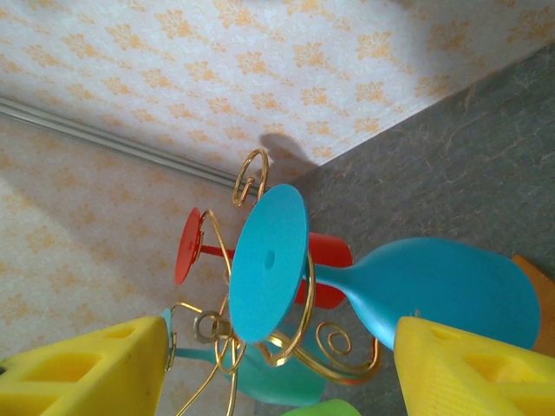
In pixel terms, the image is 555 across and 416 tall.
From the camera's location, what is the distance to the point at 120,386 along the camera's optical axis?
6.8 centimetres

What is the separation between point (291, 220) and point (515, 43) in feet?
1.528

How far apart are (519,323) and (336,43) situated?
1.370 ft

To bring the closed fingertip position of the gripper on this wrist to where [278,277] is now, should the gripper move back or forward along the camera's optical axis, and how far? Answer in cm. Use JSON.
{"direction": "forward", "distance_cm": 5.6}

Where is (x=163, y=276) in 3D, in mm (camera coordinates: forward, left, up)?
(822, 286, -175)

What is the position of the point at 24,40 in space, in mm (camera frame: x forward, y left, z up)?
(553, 421, 271)

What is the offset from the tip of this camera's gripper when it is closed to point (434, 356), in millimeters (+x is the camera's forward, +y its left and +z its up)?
(-23, -32, 3)

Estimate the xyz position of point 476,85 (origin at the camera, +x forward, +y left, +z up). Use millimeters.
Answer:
(500, -291, 179)

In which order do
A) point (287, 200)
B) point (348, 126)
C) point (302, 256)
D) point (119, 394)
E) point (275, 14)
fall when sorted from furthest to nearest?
point (348, 126) > point (275, 14) > point (287, 200) > point (302, 256) > point (119, 394)

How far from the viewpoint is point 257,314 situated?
153 mm

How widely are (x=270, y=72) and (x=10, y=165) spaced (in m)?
0.599

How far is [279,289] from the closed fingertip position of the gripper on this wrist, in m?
0.050

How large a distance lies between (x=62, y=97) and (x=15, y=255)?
13.30 inches

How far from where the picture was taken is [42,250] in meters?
0.711

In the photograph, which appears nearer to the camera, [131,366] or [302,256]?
[131,366]

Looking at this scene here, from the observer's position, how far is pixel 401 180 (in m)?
0.578

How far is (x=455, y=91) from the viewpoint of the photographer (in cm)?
52.9

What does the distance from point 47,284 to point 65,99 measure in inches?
15.33

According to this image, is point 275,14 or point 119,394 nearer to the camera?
point 119,394

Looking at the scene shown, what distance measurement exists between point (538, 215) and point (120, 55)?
2.103 ft

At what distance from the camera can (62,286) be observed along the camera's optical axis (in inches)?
28.12

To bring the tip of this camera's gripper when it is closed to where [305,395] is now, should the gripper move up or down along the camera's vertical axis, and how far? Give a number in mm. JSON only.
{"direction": "down", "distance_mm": 153}

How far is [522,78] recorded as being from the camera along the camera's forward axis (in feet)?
1.447

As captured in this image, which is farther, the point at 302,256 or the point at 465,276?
the point at 465,276

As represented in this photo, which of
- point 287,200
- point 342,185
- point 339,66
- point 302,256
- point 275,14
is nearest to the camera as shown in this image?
point 302,256

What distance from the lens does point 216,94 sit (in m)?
0.622

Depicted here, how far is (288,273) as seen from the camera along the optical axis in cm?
14.1
